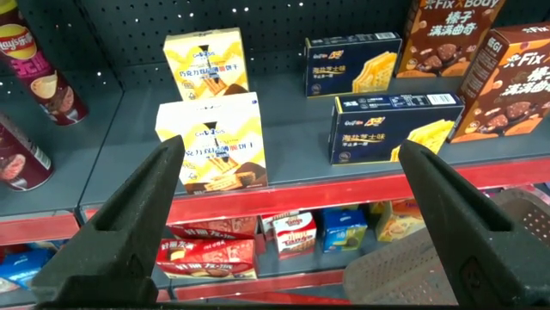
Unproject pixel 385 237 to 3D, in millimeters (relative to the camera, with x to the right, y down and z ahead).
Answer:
(303, 225, 758)

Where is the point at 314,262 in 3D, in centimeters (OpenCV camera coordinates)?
(10.8, 28.2, 73.4)

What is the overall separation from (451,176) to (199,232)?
2.223 feet

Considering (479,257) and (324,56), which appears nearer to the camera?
(479,257)

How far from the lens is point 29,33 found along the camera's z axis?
1.392 ft

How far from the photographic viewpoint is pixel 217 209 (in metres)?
0.410

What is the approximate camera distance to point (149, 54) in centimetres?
53.4

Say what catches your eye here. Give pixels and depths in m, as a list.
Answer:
- yellow boxes (210, 141): 0.320 m

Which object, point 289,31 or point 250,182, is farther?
point 289,31

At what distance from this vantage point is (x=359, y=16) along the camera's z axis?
0.520 metres

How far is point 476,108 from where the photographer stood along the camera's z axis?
1.291 ft

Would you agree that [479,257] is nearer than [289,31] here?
Yes

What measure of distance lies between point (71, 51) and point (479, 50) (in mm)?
659

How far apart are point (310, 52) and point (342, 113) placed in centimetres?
16.1

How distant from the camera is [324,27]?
530mm

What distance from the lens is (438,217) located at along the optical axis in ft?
0.316

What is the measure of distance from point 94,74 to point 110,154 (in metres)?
0.191

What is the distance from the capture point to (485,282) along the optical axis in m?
0.075
